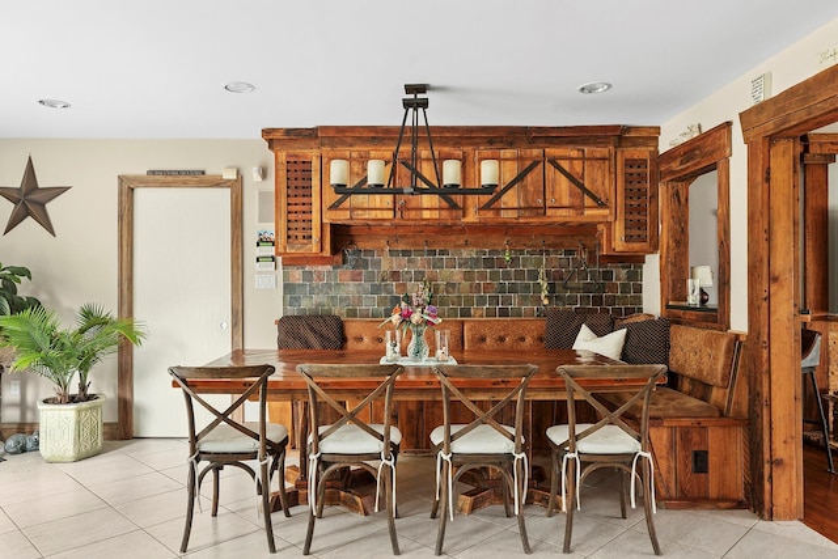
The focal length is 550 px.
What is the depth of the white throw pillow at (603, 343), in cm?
401.6
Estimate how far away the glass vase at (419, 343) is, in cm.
326.8
